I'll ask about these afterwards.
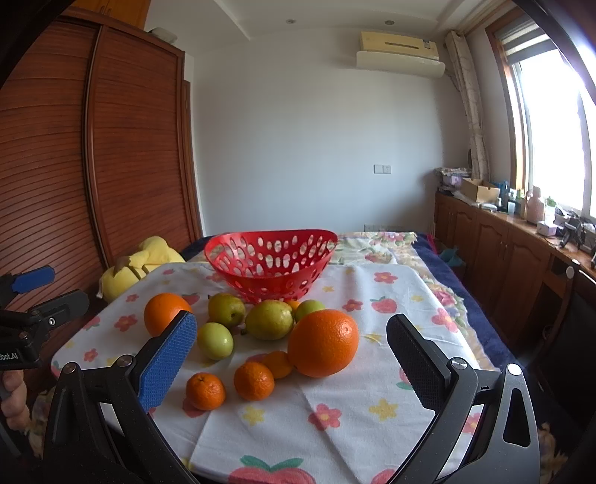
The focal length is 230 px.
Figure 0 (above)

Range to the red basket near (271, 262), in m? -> 0.52
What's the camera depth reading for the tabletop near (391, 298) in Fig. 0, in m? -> 0.39
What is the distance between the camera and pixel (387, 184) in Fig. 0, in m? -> 2.03
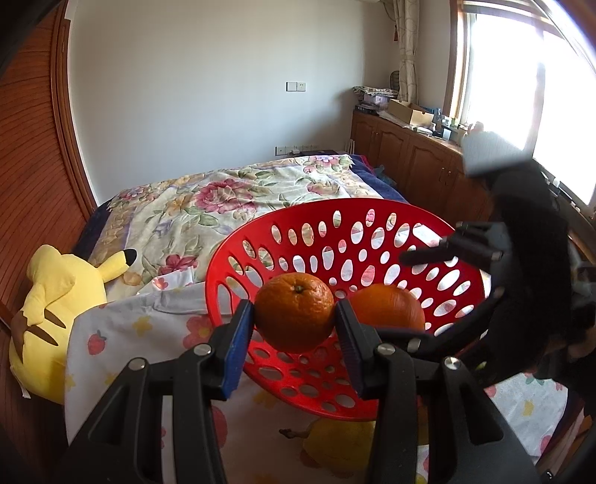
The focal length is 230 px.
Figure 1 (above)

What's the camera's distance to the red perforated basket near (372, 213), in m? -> 0.27
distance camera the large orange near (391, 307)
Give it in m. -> 0.16
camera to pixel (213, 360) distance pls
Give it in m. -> 0.07
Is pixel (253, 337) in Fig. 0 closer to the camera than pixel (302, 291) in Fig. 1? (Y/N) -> N.
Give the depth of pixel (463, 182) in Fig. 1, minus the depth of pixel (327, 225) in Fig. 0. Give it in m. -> -1.23
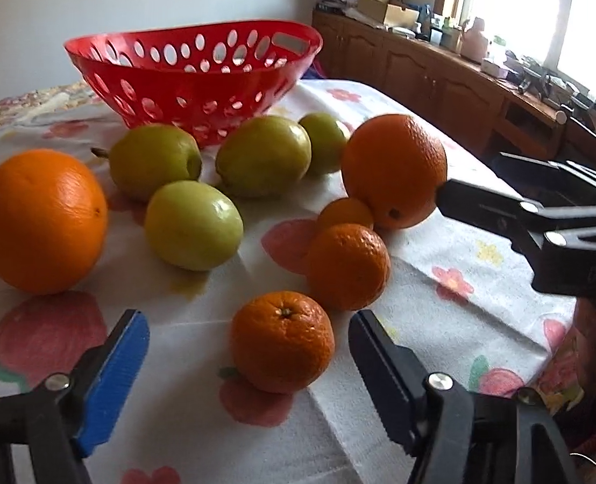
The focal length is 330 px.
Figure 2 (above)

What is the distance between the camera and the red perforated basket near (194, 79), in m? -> 0.19
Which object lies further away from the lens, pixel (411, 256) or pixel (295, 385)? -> pixel (411, 256)
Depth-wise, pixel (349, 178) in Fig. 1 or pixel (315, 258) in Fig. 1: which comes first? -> pixel (315, 258) in Fig. 1
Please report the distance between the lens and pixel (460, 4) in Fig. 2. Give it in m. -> 1.44
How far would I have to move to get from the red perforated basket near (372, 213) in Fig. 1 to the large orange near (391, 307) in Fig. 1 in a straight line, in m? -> 0.14
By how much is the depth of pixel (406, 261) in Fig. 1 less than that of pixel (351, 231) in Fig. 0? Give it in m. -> 2.08
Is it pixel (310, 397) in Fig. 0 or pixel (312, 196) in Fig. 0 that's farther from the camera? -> pixel (312, 196) in Fig. 0
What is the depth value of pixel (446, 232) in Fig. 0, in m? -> 1.77
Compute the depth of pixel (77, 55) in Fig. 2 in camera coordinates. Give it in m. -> 0.17
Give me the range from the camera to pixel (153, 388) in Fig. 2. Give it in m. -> 0.13
